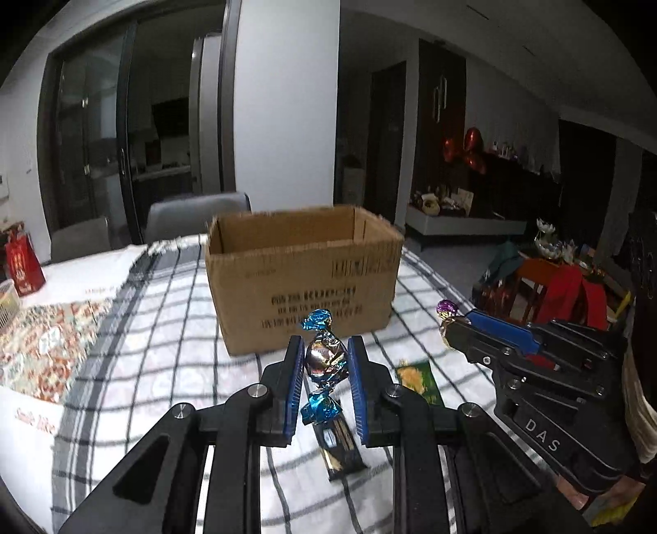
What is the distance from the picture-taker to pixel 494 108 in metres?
2.05

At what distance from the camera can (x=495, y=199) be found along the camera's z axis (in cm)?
252.6

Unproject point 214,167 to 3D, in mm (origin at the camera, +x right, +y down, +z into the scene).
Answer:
(-675, -682, 1327)

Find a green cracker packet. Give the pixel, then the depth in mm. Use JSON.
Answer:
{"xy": [419, 380], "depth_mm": 270}

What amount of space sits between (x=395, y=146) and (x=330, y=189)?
168.1 centimetres

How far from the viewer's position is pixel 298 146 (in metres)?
1.30

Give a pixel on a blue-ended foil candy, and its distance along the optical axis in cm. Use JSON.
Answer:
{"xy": [325, 358], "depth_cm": 11.6}

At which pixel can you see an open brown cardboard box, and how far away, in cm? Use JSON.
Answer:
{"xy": [304, 284], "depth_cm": 28.1}

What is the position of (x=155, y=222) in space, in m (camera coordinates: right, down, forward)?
(-0.555, -0.184, 0.676)

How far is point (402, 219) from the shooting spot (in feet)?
8.90

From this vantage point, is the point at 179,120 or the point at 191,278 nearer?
the point at 191,278

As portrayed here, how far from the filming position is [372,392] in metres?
0.08

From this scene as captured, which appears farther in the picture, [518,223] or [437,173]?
[518,223]

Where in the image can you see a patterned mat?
[45,341]

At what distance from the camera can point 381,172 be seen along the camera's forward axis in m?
3.03

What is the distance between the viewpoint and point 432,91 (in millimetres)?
1869

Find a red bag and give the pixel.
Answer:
(23,267)

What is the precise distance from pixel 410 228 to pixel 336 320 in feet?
8.16

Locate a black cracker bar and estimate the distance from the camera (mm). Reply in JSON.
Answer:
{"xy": [339, 446], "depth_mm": 209}

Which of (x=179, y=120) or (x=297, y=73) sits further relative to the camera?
(x=179, y=120)

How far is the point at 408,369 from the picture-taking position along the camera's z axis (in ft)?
0.94

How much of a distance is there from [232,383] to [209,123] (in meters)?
1.52

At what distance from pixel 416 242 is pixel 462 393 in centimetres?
244.3
